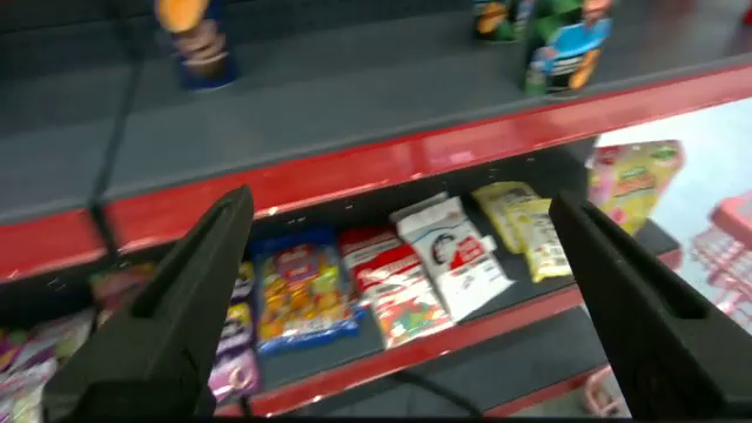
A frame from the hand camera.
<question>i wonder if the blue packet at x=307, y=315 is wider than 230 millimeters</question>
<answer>no</answer>
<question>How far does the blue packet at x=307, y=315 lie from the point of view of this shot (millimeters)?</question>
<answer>639</answer>
